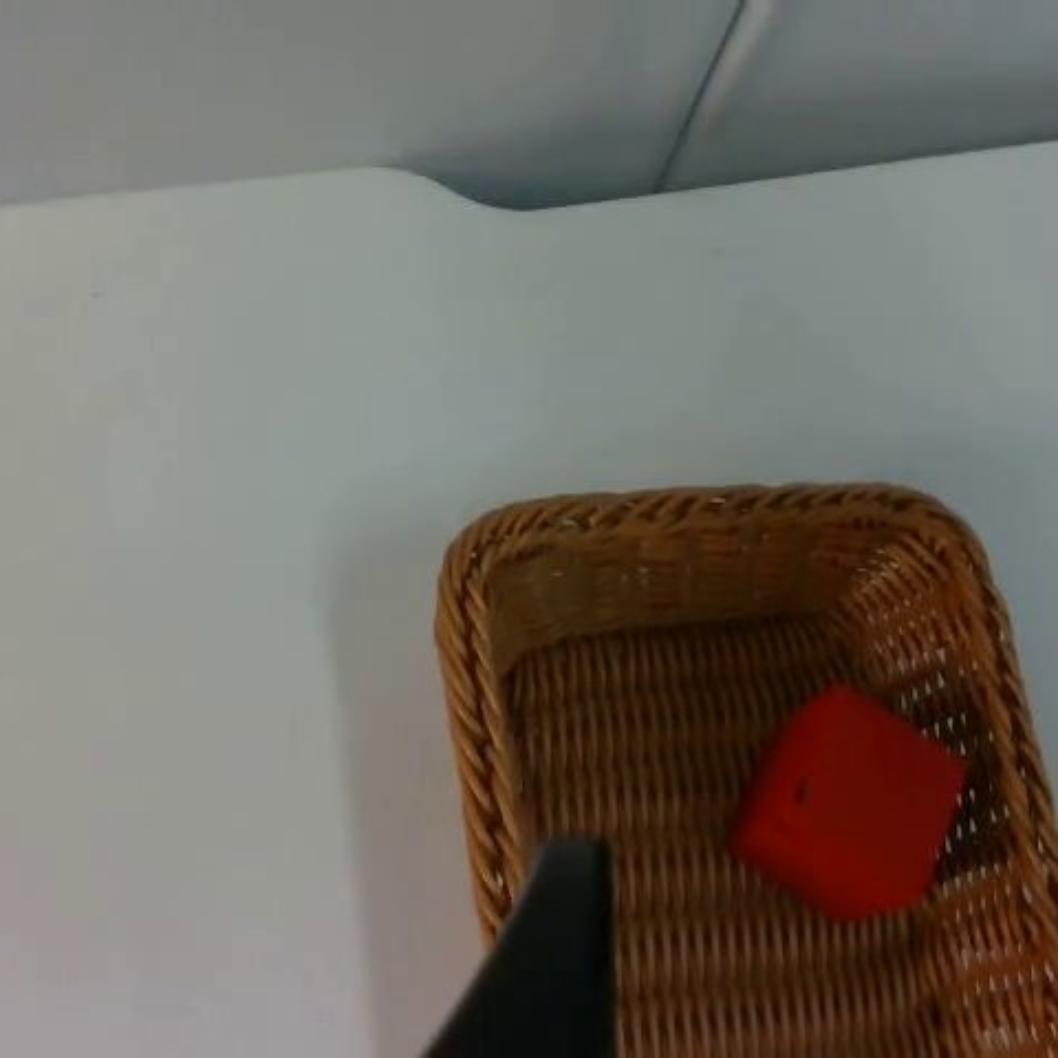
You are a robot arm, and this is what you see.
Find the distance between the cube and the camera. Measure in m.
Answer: 0.40 m
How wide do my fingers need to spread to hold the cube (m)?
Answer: 0.06 m
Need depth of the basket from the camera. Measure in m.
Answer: 0.39 m
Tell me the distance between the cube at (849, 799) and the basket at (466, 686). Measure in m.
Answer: 0.12 m
